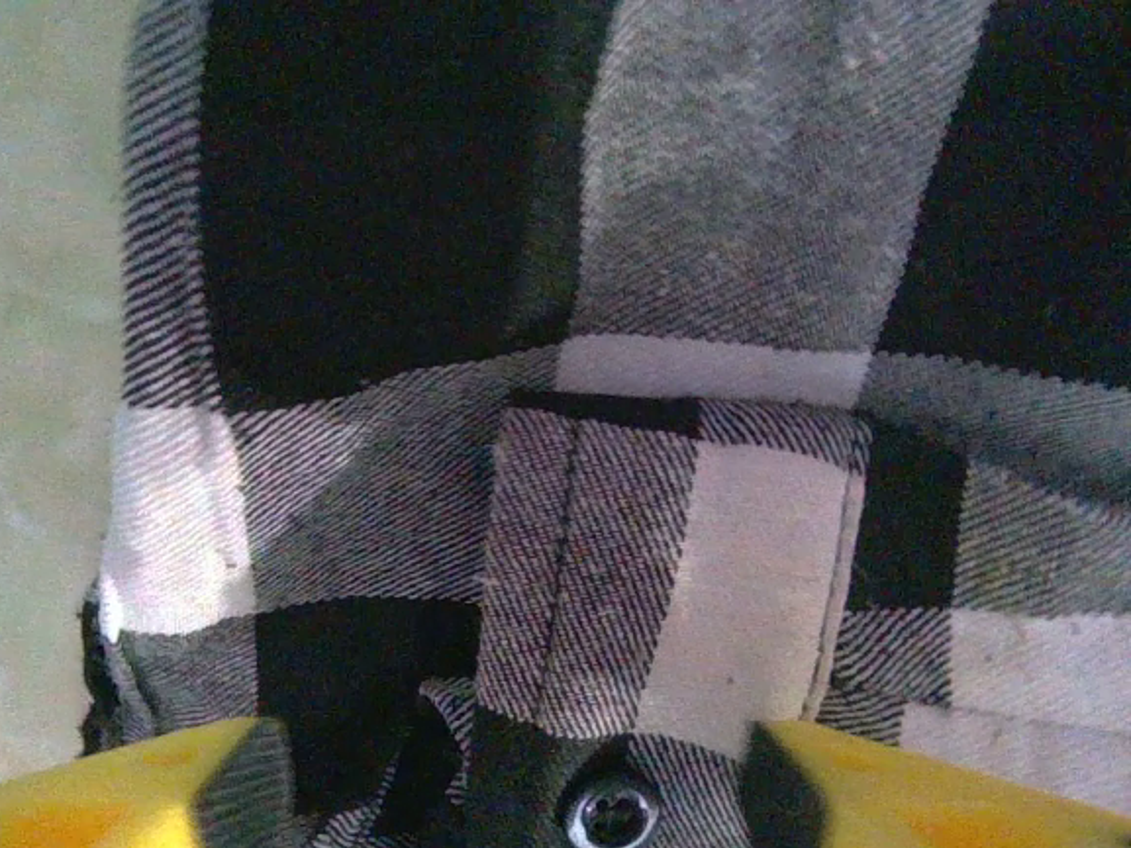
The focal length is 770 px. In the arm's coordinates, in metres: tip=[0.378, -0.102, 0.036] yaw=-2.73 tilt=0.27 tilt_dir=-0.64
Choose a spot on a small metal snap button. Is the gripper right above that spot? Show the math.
Small metal snap button: pixel (612, 813)
Going straight down, the gripper lands at: (512, 710)
Gap right in the picture: about 0.013 m
Gap up in the picture: about -0.013 m
Picture right, in the arm's axes = (cos(yaw), sin(yaw)) = (cos(-2.73), sin(-2.73)) = (-0.916, -0.400)
Picture up, in the arm's axes = (-sin(yaw), cos(yaw)) = (0.400, -0.916)
Move = gap right * picture right + gap up * picture up = 0.013 * (-0.916, -0.400) + (-0.013) * (0.400, -0.916) = (-0.017, 0.007) m
Target = tip + move = (0.378, -0.102) + (-0.017, 0.007) = (0.361, -0.095) m
Distance to move = sqrt((-0.017)^2 + 0.007^2) = 0.018 m
Lined up (within 0.02 m)? 0.018 < 0.02, so yes
